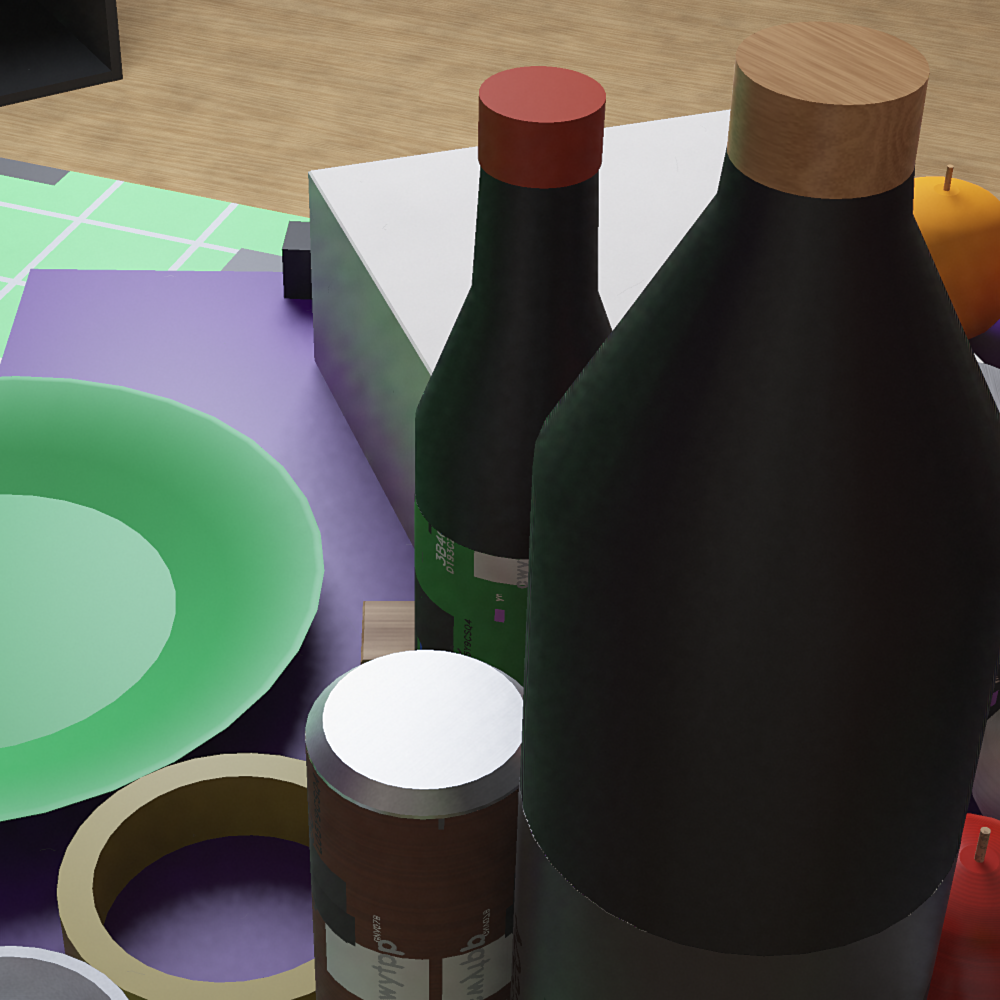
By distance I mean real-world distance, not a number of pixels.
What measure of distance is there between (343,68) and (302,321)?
5.346 ft

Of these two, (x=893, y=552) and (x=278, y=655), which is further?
(x=278, y=655)

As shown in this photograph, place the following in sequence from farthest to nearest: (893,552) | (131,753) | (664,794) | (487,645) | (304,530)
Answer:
(304,530) → (131,753) → (487,645) → (664,794) → (893,552)

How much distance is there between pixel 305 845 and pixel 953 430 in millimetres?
323

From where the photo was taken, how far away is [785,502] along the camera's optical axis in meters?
0.34

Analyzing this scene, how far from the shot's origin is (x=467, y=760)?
0.46m

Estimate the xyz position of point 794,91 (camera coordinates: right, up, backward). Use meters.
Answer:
(0.045, 0.062, -0.321)

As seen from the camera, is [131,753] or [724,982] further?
[131,753]

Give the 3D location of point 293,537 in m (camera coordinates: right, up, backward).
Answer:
(-0.069, -0.012, -0.705)

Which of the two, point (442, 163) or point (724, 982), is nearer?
point (724, 982)

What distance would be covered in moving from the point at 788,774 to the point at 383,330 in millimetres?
381

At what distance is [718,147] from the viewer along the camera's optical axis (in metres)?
0.80

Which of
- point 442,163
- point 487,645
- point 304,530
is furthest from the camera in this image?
point 442,163

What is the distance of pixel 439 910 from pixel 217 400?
373 mm

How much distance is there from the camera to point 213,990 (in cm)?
54.5

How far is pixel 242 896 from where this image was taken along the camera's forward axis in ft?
1.98

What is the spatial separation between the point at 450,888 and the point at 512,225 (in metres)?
0.16

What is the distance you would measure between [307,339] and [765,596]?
0.52 m

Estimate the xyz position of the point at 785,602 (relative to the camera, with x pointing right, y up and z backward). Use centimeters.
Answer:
(4.6, -1.6, -34.1)

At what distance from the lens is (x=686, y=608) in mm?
345

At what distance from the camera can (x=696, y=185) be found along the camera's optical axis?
30.48 inches

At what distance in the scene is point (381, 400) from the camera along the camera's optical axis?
29.00 inches

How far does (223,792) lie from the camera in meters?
0.61
